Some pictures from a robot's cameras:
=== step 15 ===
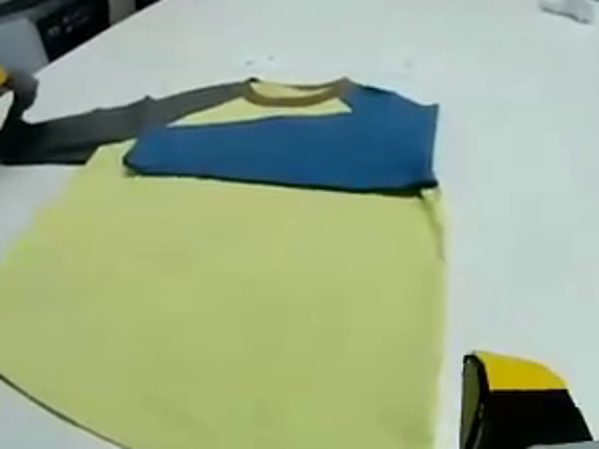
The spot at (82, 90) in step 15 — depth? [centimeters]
57.4cm.
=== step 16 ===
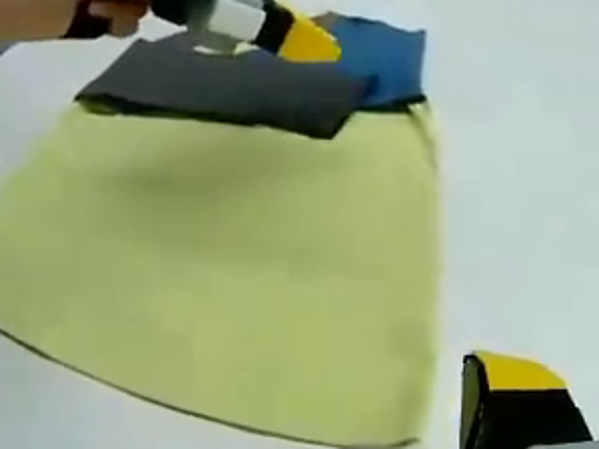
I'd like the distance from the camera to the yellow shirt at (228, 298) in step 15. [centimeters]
27.5cm.
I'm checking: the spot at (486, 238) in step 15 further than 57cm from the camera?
No.
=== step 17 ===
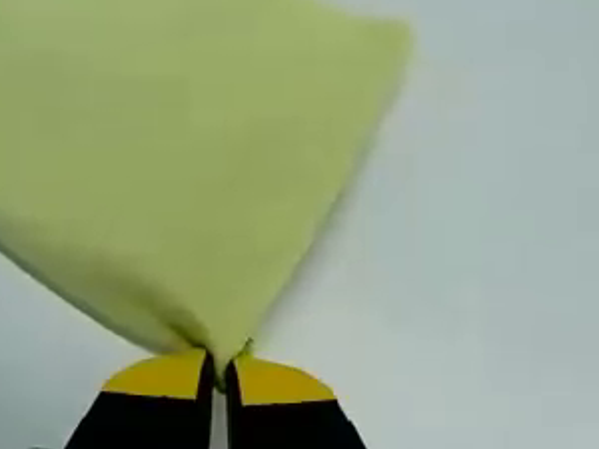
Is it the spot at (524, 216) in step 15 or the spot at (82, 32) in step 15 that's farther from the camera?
The spot at (82, 32) in step 15.
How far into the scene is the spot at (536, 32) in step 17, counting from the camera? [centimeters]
23.9cm.
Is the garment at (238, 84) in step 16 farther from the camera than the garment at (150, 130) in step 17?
Yes.
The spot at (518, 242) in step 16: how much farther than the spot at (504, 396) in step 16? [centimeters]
13.4cm.
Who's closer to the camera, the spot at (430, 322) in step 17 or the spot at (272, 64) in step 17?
The spot at (430, 322) in step 17.
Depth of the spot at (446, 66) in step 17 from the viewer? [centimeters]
21.2cm.
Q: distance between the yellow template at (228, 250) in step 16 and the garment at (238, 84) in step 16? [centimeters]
18.5cm.
